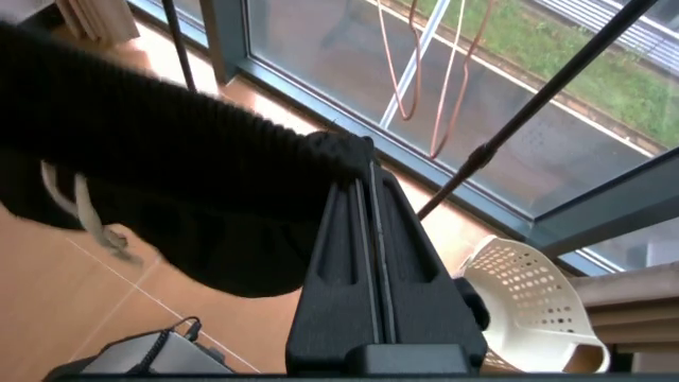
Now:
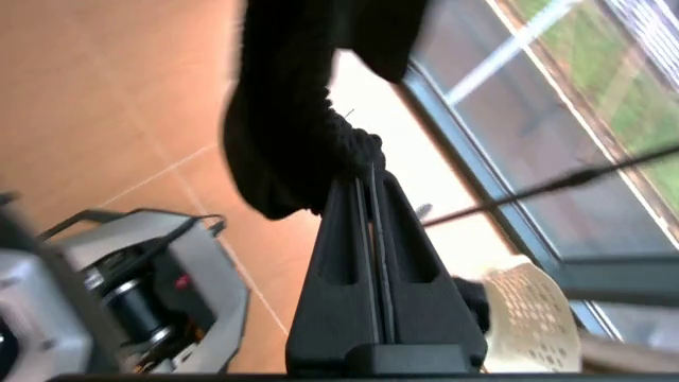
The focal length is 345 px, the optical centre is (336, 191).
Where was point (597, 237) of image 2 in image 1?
[552, 186]
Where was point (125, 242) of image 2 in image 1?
out of view
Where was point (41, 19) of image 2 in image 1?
out of view
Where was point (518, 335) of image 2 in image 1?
[524, 308]
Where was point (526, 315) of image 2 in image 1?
[523, 286]
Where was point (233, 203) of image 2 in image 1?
[204, 299]
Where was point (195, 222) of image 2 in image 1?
[169, 334]
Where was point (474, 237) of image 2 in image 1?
[448, 231]
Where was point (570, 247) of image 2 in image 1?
[538, 204]
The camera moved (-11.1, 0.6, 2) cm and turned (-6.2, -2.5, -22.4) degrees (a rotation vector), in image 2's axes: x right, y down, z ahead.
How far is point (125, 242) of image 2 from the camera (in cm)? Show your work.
In image 1: out of view, so can't triangulate
Depth ~ 86.6 cm
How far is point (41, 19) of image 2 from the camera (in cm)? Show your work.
In image 1: out of view, so can't triangulate
Depth ~ 117.8 cm
